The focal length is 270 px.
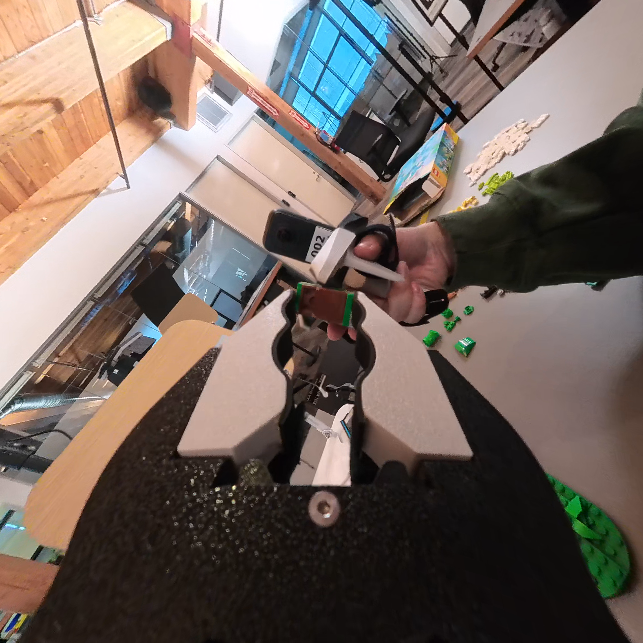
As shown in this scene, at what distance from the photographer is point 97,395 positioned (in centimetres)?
344.5

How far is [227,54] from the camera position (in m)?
3.17

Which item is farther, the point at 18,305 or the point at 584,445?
the point at 18,305

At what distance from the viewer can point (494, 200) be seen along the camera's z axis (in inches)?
9.57

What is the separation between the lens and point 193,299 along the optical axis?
64.49 inches

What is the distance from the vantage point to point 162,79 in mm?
3578

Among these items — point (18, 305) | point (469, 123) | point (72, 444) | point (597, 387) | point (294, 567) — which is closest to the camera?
point (294, 567)

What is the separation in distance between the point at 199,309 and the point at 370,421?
173.9cm

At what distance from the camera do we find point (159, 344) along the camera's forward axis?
0.45 m

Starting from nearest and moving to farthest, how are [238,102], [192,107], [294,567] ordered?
[294,567] → [192,107] → [238,102]

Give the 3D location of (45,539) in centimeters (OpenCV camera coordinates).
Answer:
(-26.5, 20.9, 25.9)

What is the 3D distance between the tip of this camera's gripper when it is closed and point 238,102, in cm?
606.9

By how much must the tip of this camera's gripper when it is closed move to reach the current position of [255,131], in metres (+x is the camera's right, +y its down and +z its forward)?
(-1.167, -3.359, 4.629)

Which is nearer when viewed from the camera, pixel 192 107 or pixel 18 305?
pixel 18 305

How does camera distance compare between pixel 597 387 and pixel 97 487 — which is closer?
pixel 97 487

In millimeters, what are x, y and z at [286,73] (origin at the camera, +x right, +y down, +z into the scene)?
(-638, -4524, 4921)

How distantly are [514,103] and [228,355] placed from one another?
3.035 feet

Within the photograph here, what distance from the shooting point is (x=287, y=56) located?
4626mm

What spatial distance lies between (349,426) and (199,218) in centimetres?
437.8

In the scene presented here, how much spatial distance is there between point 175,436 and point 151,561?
2.6 cm

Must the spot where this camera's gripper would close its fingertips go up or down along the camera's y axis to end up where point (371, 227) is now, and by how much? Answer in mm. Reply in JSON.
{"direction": "up", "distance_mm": 58}

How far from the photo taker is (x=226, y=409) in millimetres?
73

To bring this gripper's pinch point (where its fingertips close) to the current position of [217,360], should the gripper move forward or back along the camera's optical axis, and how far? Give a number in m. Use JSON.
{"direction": "back", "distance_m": 0.063}

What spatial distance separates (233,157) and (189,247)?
5.786 ft

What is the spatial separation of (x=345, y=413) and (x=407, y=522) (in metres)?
0.52

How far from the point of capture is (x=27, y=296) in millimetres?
2925

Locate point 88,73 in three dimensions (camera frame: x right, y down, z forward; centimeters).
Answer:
(-211.9, -225.9, 245.4)
